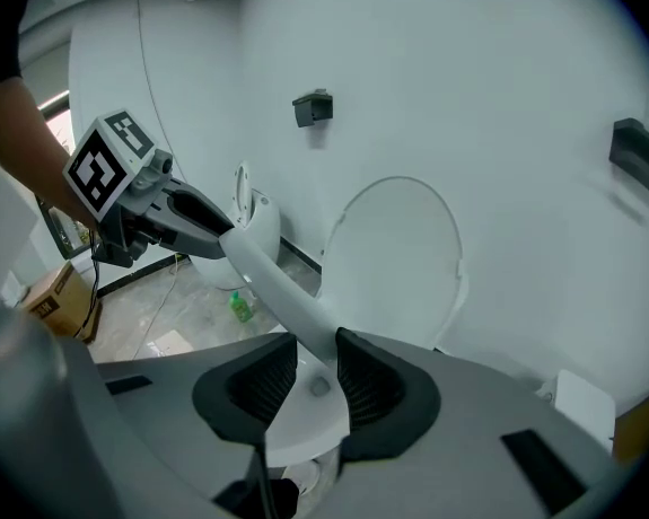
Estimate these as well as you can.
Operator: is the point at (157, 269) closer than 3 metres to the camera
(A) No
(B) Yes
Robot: B
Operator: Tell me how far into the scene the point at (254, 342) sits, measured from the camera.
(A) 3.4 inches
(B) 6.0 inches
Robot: A
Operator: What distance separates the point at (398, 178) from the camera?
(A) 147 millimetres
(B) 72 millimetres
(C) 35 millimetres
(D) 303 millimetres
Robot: D
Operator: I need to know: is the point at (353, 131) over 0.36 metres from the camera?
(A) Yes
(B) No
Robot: A
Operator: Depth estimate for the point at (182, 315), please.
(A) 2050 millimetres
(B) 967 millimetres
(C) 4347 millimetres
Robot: B
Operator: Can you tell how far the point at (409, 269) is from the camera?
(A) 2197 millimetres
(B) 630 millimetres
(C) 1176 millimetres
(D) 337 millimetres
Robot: D
